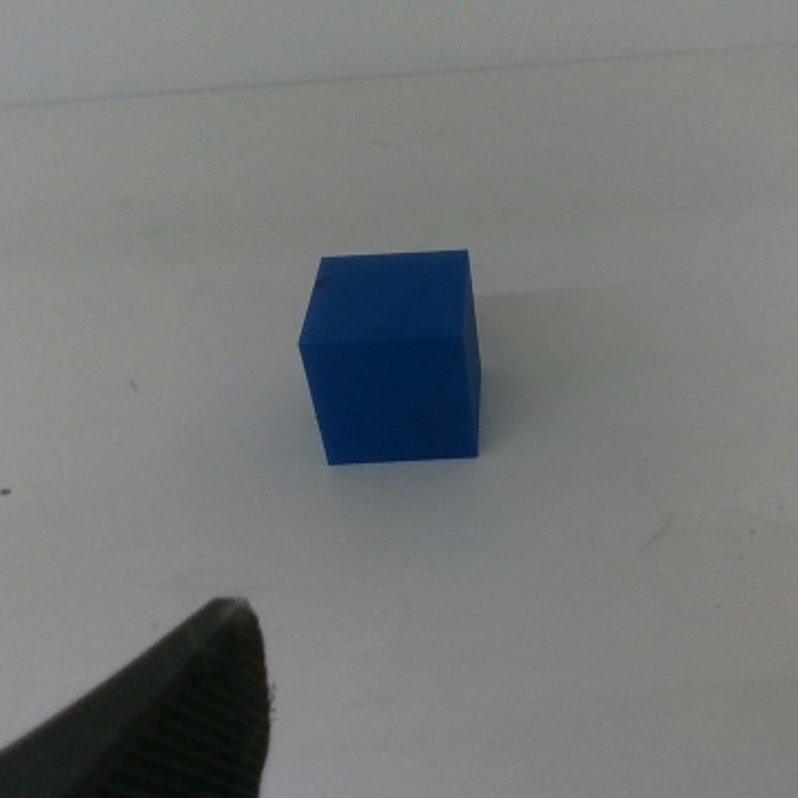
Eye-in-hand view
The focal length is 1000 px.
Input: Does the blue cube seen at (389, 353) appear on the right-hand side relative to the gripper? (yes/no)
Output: no
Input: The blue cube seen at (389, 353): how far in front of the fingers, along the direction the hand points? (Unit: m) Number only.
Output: 0.189
